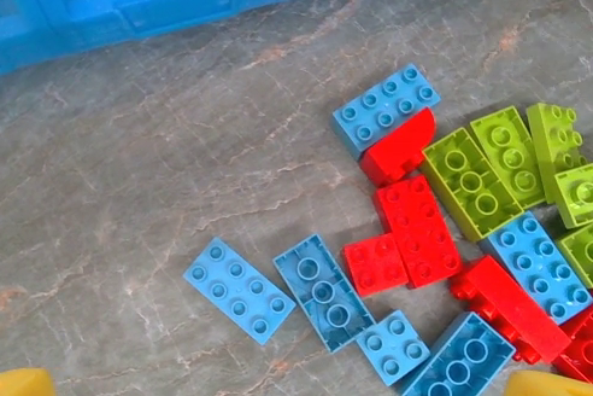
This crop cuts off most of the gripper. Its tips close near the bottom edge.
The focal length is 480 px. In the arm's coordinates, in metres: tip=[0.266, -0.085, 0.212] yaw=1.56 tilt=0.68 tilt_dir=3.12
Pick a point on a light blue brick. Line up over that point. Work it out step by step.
Light blue brick: pixel (321, 287)
Going straight down, the gripper lands at: (278, 346)
Gap right in the picture ≈ 0.026 m
Gap up in the picture ≈ 0.034 m
Picture right, in the arm's axes = (cos(yaw), sin(yaw)) = (cos(1.56), sin(1.56)) = (0.011, 1.000)
Picture up, in the arm's axes = (-sin(yaw), cos(yaw)) = (-1.000, 0.011)
Move = gap right × picture right + gap up × picture up = 0.026 × (0.011, 1.000) + 0.034 × (-1.000, 0.011) = (-0.034, 0.026) m
Target = tip + move = (0.266, -0.085) + (-0.034, 0.026) = (0.232, -0.059) m
Distance to move = √((-0.034)² + 0.026²) = 0.043 m
Lined up before moving (within 0.02 m)? 0.043 ≥ 0.02, so no
